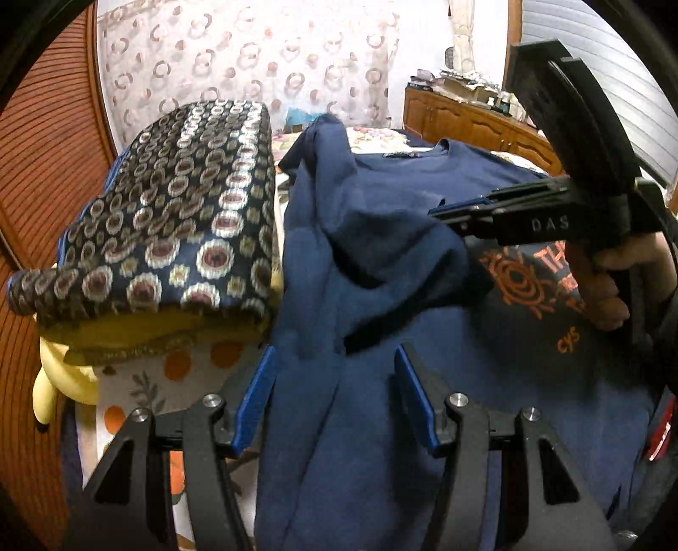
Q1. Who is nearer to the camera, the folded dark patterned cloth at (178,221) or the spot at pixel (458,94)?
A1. folded dark patterned cloth at (178,221)

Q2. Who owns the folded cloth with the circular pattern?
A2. The photo doesn't show who owns the cloth, so I can't tell.

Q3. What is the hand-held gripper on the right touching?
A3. Navy blue fabric

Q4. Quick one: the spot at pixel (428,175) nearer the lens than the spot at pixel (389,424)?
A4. no

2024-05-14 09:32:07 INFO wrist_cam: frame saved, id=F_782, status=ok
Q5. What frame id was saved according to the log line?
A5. F_782

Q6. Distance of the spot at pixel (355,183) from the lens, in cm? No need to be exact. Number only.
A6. 19

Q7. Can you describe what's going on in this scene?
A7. A navy blue garment with orange printing is spread out on a bed, next to a folded dark cloth with a pattern of circles. A hand on the right holds a black gripper to the garment, and another gripper's open jaws show at the bottom. Behind are a patterned curtain and a wooden cabinet with clutter on top.

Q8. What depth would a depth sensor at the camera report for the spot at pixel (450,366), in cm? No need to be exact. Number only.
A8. 13

